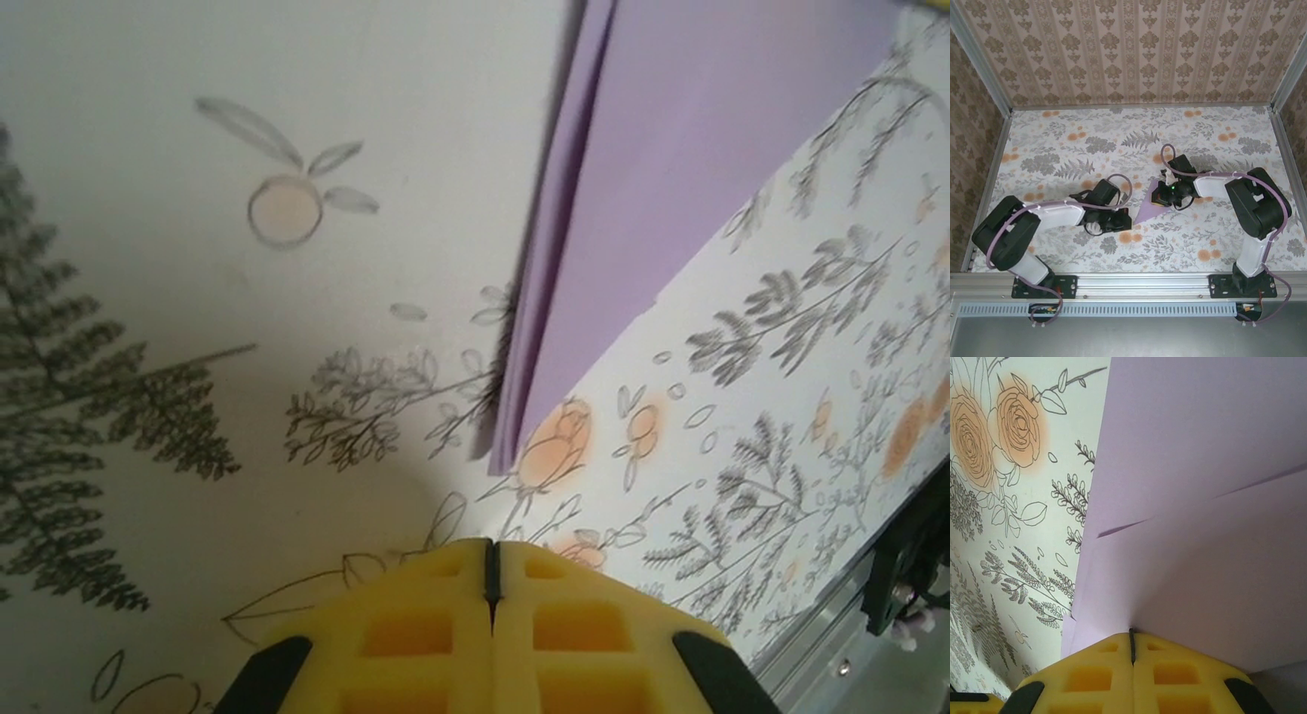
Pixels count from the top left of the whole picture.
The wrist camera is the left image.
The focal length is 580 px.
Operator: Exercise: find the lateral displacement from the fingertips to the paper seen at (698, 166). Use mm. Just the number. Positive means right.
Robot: 40
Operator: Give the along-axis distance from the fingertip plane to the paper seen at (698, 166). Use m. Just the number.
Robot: 0.05
